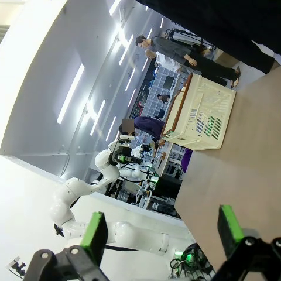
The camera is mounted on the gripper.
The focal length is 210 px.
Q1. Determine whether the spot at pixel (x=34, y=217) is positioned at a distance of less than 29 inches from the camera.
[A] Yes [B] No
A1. B

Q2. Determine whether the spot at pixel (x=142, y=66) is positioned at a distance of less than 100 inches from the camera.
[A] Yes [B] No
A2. B

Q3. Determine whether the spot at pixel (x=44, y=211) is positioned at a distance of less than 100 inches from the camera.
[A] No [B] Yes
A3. B

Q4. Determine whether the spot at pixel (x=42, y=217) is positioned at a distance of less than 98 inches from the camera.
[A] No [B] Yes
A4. B

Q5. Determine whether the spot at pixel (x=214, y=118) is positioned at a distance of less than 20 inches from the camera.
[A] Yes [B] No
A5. B

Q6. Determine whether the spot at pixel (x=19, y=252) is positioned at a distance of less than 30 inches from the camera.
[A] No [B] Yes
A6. A

